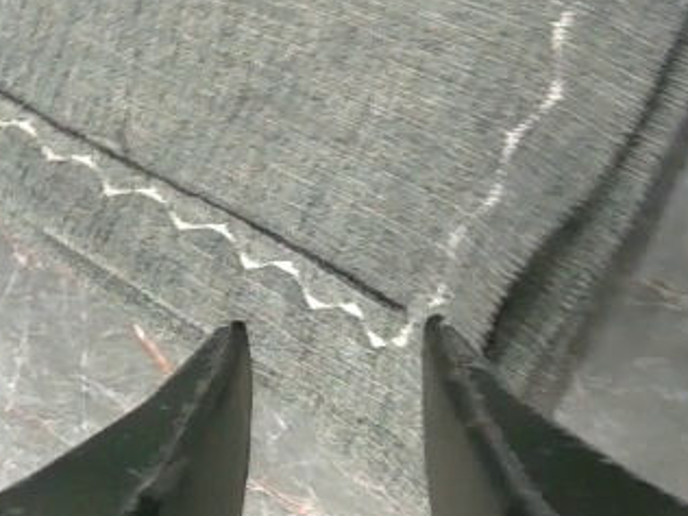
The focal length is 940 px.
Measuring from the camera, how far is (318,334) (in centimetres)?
21.4

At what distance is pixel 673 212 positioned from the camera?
6.91 inches

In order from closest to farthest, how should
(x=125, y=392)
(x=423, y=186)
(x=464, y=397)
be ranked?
(x=464, y=397)
(x=423, y=186)
(x=125, y=392)

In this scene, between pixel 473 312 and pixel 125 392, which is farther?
pixel 125 392

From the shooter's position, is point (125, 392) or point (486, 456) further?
point (125, 392)

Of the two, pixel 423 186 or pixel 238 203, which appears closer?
pixel 423 186

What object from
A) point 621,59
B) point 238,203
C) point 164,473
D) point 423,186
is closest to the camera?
point 164,473

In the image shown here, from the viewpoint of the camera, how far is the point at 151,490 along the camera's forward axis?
8.3 centimetres

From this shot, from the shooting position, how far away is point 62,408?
0.269 metres

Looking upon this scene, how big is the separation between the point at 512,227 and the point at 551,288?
0.047 ft

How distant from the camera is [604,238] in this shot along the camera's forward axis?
0.179m

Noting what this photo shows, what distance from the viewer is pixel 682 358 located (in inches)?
7.05

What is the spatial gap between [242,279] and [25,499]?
13.9 cm

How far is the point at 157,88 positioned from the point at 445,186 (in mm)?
78

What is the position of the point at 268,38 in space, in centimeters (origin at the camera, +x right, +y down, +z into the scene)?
(-1.7, -4.9, 20.9)

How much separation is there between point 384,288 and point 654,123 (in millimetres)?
66

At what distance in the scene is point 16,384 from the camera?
10.91 inches

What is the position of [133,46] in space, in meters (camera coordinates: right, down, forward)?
(-0.051, -0.051, 0.228)

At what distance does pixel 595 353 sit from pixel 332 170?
0.068 meters

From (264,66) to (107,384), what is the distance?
10.2 cm

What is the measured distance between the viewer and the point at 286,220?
214 mm

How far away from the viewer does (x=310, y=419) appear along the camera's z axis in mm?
224

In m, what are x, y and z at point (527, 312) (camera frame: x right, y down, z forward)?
(0.037, 0.011, 0.189)
